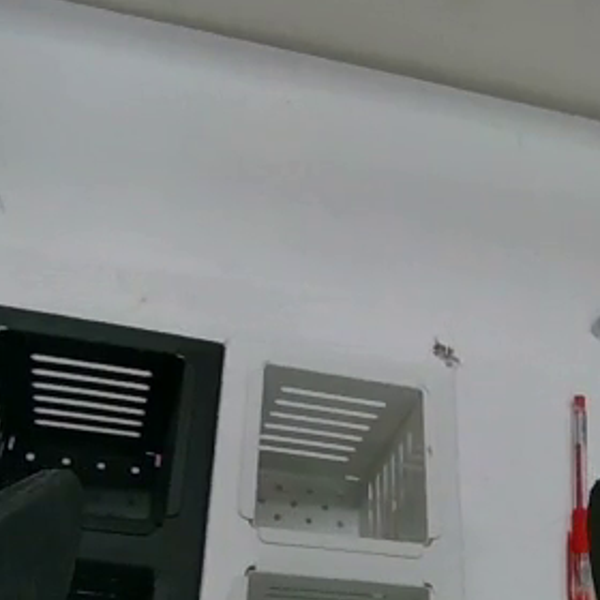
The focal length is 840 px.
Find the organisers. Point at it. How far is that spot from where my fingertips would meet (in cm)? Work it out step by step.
Where the fingertips would meet: at (329, 490), depth ≈ 14.9 cm
Organisers: at (337, 558), depth ≈ 33.3 cm
Forward = object depth − fingertip depth = 33.3 − 14.9 = 18.4 cm
Right of the fingertips ≈ -0.4 cm
Down from the fingertips ≈ 4.8 cm
Distance = √(forward² + right² + down²) = √(18.4² + (-0.4)² + 4.8²) = 19.0 cm
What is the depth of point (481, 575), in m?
0.49
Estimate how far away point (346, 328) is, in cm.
54.5
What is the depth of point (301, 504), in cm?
45.5
